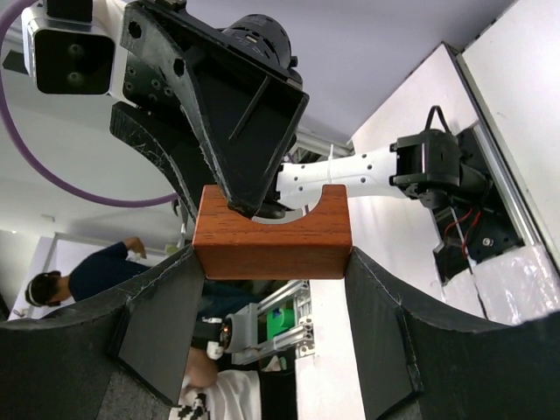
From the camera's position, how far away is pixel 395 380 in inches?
3.03

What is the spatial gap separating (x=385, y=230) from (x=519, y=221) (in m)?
0.25

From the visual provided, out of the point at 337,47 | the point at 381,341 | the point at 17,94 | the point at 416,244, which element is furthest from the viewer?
the point at 17,94

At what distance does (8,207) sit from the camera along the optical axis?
2728 millimetres

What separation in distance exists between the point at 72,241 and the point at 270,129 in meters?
3.37

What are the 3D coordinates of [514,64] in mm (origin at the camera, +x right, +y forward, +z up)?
(328, 489, 206)

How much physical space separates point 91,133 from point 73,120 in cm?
14.6

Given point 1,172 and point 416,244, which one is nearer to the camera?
point 416,244

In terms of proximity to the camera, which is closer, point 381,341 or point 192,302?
point 381,341

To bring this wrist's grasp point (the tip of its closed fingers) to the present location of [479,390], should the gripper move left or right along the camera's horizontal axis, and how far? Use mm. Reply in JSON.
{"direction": "right", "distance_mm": 34}

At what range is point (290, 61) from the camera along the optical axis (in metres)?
0.28

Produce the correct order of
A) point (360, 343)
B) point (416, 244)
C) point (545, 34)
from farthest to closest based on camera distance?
point (416, 244), point (545, 34), point (360, 343)

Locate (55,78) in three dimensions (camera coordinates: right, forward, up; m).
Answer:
(-0.133, 0.195, 0.074)

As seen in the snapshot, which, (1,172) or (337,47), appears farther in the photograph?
(1,172)

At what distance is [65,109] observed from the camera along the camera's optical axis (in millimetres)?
2540

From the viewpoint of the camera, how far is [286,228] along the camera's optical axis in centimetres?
13.4

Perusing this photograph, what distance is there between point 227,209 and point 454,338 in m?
0.10

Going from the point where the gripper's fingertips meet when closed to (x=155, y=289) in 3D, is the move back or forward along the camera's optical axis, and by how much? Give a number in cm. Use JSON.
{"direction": "back", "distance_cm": 5.5}

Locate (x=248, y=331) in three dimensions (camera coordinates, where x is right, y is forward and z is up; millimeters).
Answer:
(-113, 979, -353)

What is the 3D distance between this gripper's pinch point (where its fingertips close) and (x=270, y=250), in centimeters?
2.0

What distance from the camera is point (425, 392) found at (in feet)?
0.21

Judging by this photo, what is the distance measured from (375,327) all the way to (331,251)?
42 millimetres

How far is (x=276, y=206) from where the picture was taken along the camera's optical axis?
551mm

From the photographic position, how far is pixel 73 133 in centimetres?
259.7

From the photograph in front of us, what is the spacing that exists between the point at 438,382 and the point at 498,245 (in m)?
0.47

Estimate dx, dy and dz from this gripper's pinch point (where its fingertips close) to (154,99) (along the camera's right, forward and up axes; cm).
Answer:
(-7.3, 5.3, 8.3)

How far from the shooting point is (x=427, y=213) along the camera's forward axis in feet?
1.89
